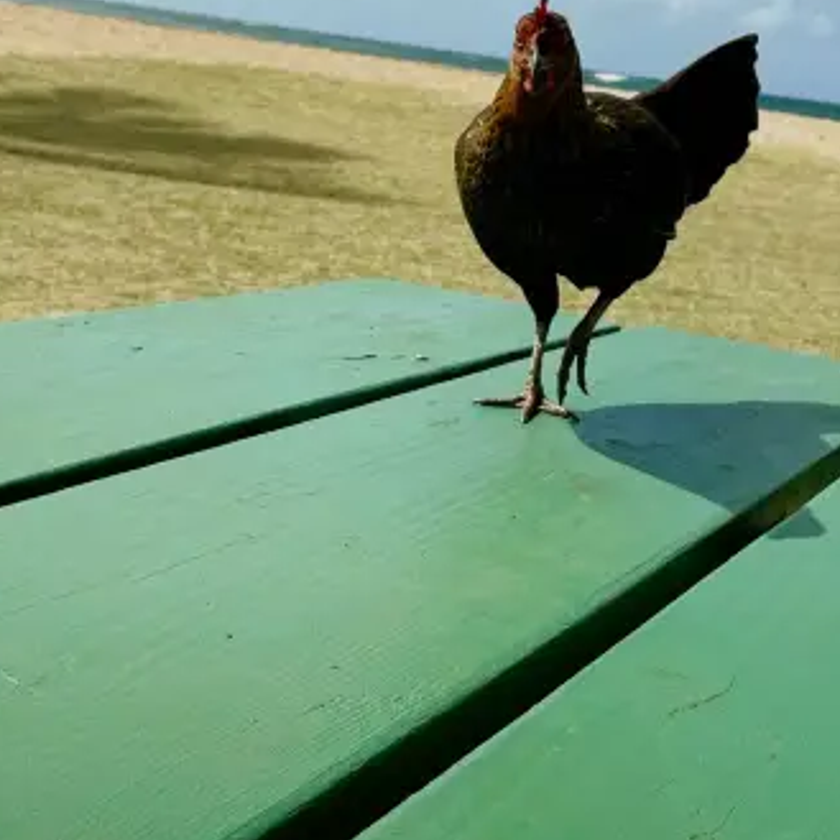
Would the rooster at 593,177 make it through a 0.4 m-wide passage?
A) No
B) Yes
B
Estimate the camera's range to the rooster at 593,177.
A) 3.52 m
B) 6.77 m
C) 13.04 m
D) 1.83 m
D
